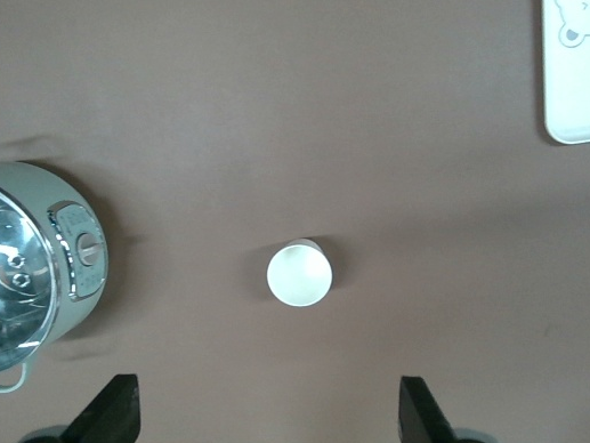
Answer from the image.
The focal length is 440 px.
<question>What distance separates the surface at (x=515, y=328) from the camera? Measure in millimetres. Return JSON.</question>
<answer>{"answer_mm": 611}</answer>
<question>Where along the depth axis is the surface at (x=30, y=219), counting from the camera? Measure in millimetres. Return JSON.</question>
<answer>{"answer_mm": 482}</answer>
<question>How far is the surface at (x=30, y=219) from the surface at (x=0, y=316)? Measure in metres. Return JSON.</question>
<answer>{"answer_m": 0.147}</answer>
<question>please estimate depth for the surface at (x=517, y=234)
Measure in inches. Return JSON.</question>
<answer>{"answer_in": 23.2}</answer>
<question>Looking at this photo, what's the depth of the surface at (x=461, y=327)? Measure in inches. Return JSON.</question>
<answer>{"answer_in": 24.2}</answer>
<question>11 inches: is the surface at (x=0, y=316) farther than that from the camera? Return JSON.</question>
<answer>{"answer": true}</answer>
